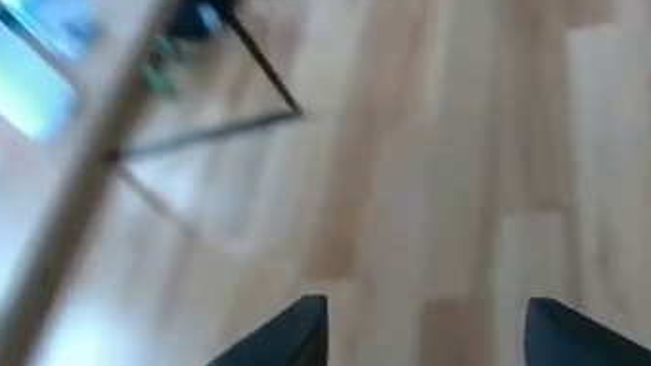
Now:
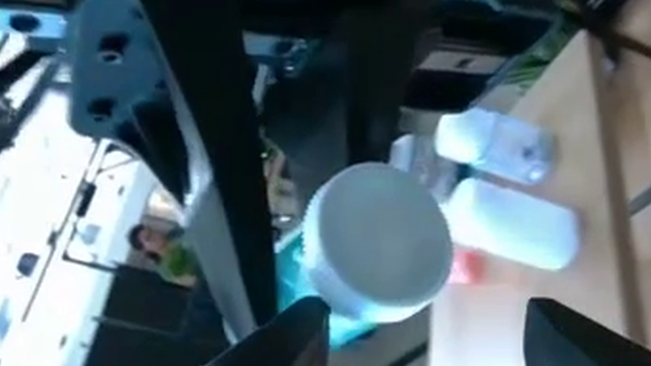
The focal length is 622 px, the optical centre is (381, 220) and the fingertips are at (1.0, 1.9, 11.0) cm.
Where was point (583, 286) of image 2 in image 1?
[46, 160]
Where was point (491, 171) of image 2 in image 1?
[27, 27]
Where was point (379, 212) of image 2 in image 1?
out of view
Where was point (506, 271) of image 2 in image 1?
[0, 132]
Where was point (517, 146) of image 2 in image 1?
[70, 23]
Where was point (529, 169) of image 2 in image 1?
[69, 48]
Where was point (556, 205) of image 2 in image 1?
[65, 83]
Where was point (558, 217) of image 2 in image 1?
[57, 91]
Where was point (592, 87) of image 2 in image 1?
[154, 3]
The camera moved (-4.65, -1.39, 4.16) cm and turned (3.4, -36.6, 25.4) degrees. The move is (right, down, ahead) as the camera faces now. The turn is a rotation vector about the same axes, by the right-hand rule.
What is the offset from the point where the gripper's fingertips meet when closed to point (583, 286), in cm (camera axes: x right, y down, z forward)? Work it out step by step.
In image 1: (46, 160)
Lens distortion: small
Without the rotation = (46, 160) rotated by (-3.4, 36.6, -25.4) degrees = (474, 251)
Shift in x = 474 − 583 = -109 px
Pixels from centre = 474 − 381 = 93 px
Depth = (focal length × move right − pixels from centre × move ahead) ÷ shift = (622 × (-4.65) − 93 × 4.16) ÷ (-109) = (-2892.3 − 386.88) ÷ (-109) = -3279.18 ÷ (-109) = 30.1 cm
Right of the camera = (x − centre x) × depth ÷ focal length = (583 − 381) × 30.1 ÷ 622 = 9.8 cm
Down from the camera = (y − centre y) × depth ÷ focal length = (286 − 220) × 30.1 ÷ 622 = 3.2 cm
From the fingertips = (right, down, depth) − fingertips = (9.8, 3.2, 30.1) − (1.0, 1.9, 11.0) = (8.8, 1.3, 19.1) cm
Would the fingertips close on that exact spot? no
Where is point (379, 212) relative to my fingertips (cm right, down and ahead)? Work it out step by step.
In image 1: out of view, so can't triangulate
Depth by eye ≈ 11.1 cm
Right of the camera = (x − centre x) × depth ÷ focal length = (379 − 381) × 11.1 ÷ 622 = 0.0 cm
Down from the camera = (y − centre y) × depth ÷ focal length = (212 − 220) × 11.1 ÷ 622 = -0.1 cm
From the fingertips = (right, down, depth) − fingertips = (0.0, -0.1, 11.1) − (1.0, 1.9, 11.0) = (-1.0, -2.0, 0.1) cm
Would the fingertips close on that exact spot? no
